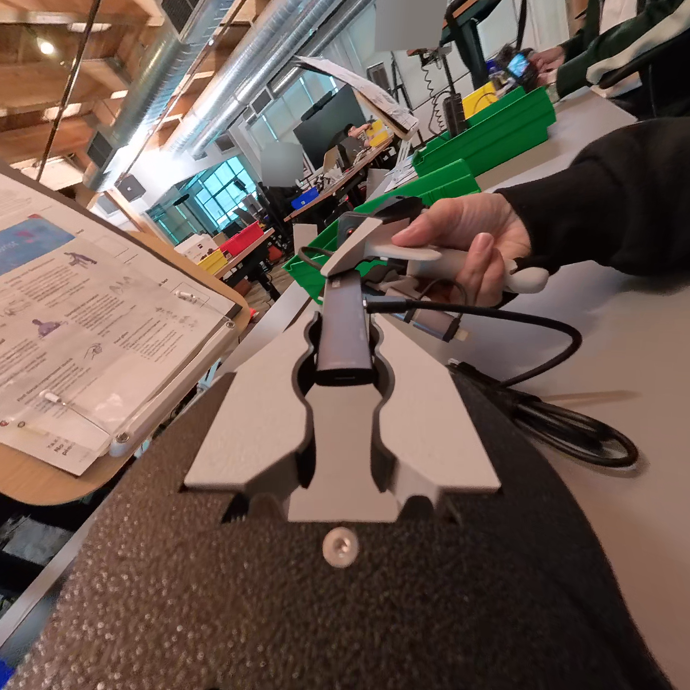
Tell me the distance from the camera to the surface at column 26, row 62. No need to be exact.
Approximately 3.3 meters

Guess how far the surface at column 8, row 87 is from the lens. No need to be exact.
Approximately 3.1 meters

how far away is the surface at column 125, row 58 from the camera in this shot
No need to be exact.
Approximately 4.0 meters

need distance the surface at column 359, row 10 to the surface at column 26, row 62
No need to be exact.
Approximately 4.9 meters

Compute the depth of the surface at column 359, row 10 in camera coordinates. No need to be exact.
Approximately 5.0 meters

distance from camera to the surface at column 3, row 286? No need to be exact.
Approximately 0.3 meters

